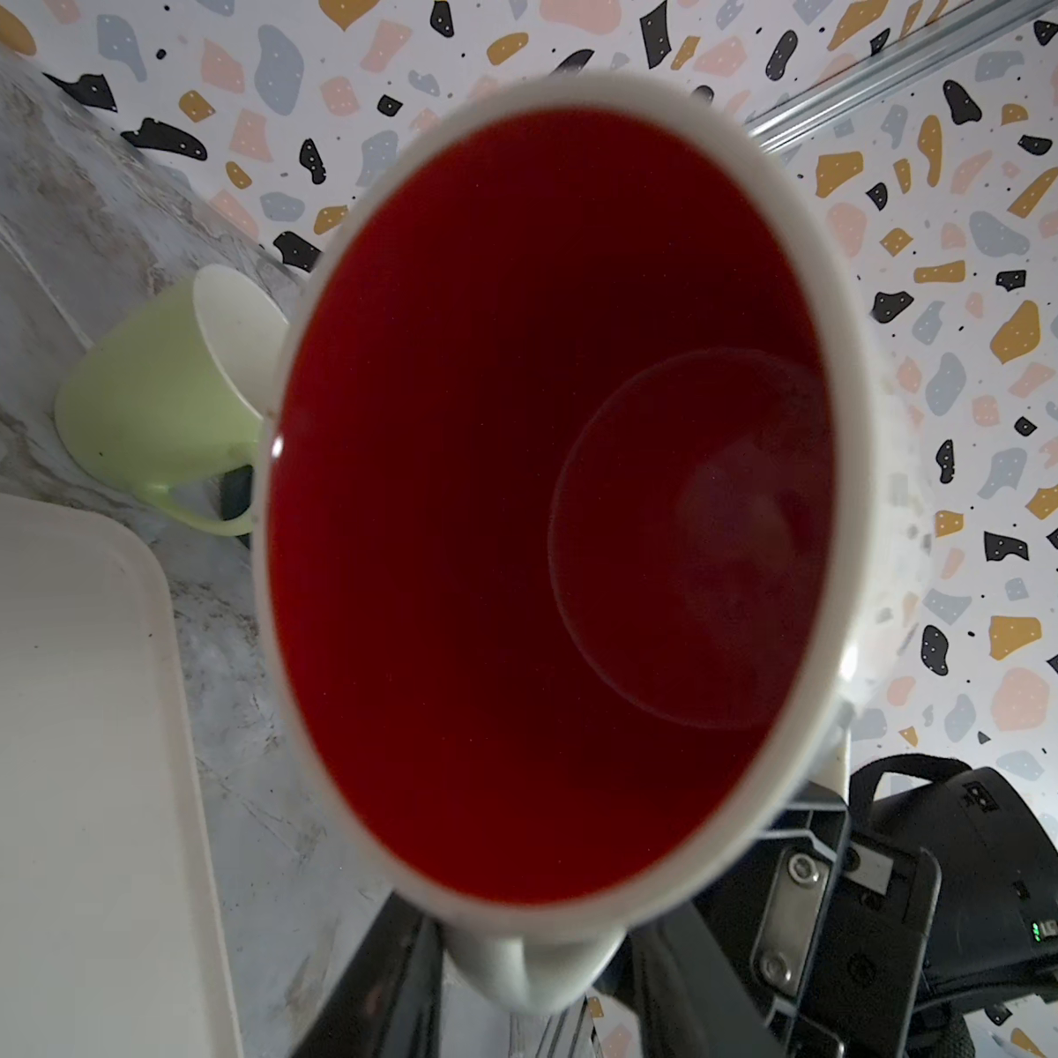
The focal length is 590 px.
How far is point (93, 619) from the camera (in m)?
0.27
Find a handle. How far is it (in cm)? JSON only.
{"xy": [158, 494], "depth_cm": 31.0}
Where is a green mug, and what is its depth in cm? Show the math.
Position in the image: (163, 402)
Edge pixels: (146, 502), (189, 279)
Apparent size = √((189 − 146)² + (502 − 279)²) = 227 px
Actual size ≈ 11.2 cm
Distance from the camera = focal length × actual size / apparent size = 590 × 11.2 / 227 = 29.1 cm
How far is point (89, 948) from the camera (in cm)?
22.9
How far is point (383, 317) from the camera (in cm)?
8.2
